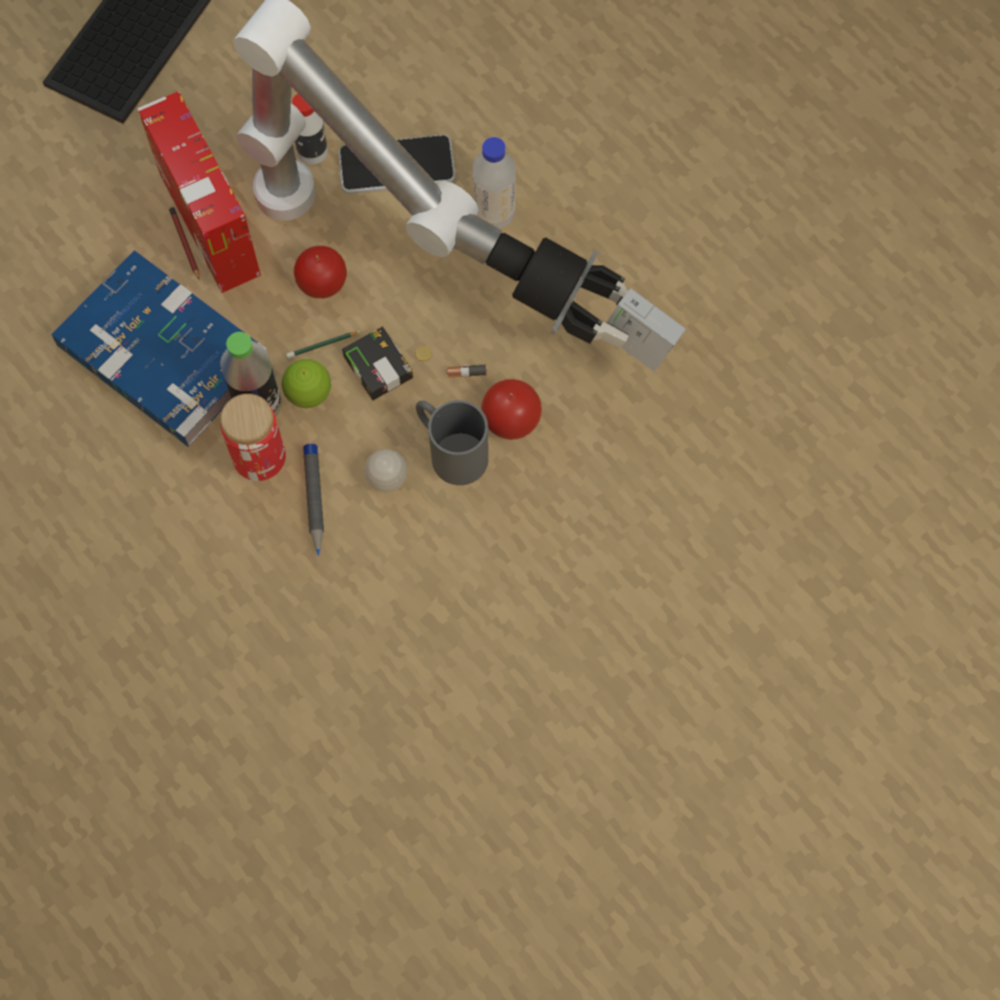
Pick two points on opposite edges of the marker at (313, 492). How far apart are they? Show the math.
Actual span ≈ 14.7 cm
Edges: (310, 443), (318, 555)
Span in the image = √((318 - 310)² + (555 - 443)²) = 112 px
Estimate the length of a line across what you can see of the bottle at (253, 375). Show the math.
Actual span ≈ 6.0 cm
Edges: (226, 384), (272, 369)
Span in the image = √((272 - 226)² + (384 - 369)²) = 48 px
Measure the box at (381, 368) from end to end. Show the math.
Actual span ≈ 8.1 cm
Edges: (361, 338), (394, 388)
Span in the image = √((394 - 361)² + (388 - 338)²) = 60 px
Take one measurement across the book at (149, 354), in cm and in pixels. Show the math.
Actual span ≈ 16.3 cm
Edges: (120, 393), (195, 296)
Span in the image = √((195 - 120)² + (393 - 296)²) = 123 px
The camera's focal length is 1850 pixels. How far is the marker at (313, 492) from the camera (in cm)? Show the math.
Depth = focal length × actual span / span in the image = 1850 × 14.7 / 112 = 242.8 cm
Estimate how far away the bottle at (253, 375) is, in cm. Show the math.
Depth = focal length × actual span / span in the image = 1850 × 6.0 / 48 = 231.2 cm
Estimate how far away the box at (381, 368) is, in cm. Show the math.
Depth = focal length × actual span / span in the image = 1850 × 8.1 / 60 = 249.8 cm
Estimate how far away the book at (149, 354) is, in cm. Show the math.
Depth = focal length × actual span / span in the image = 1850 × 16.3 / 123 = 245.2 cm
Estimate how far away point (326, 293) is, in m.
2.401
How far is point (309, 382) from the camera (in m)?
2.332
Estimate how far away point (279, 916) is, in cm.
214.7
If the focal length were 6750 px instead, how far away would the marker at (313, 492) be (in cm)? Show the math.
Depth = focal length × actual span / span in the image = 6750 × 14.7 / 112 = 885.9 cm
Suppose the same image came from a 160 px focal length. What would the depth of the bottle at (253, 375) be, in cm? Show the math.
Depth = focal length × actual span / span in the image = 160 × 6.0 / 48 = 20.0 cm
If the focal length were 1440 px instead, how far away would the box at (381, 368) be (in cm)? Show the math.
Depth = focal length × actual span / span in the image = 1440 × 8.1 / 60 = 194.4 cm
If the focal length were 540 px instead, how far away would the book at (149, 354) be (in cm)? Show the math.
Depth = focal length × actual span / span in the image = 540 × 16.3 / 123 = 71.6 cm
